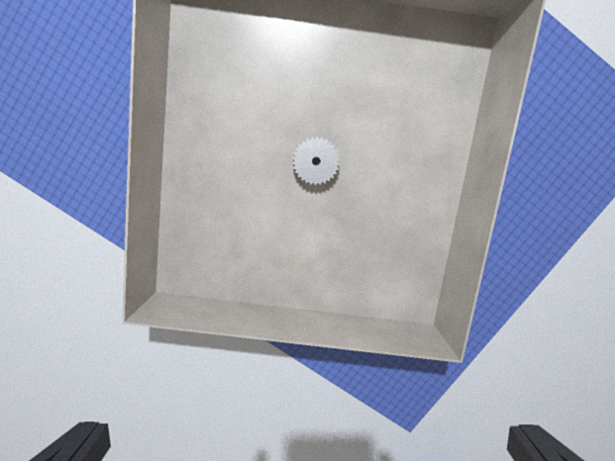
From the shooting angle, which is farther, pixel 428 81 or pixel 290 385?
pixel 290 385

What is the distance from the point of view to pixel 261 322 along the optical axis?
0.378 meters

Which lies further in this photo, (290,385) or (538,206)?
(290,385)

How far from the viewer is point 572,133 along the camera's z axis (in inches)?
15.44

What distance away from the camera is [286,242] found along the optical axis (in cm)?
40.9

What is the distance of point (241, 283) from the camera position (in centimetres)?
41.7

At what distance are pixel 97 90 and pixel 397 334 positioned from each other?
1.250ft

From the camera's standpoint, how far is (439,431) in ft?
1.509

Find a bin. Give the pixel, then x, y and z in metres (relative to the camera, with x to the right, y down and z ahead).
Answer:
(390, 194), at (0.085, -0.037, 0.399)

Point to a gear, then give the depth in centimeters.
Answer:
(320, 169), 37.3 centimeters

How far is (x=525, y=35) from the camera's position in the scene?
0.315 metres

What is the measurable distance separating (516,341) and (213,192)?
1.217 ft

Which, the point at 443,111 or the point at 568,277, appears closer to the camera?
the point at 443,111

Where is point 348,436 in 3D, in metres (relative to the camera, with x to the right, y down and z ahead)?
(0.048, 0.245, 0.460)

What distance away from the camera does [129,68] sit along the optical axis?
1.232 ft

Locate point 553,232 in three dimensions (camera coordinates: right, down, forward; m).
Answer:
(0.259, 0.003, 0.413)

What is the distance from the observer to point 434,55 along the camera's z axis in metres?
0.373

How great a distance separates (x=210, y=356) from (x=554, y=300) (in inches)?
15.18

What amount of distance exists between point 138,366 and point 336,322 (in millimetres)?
232
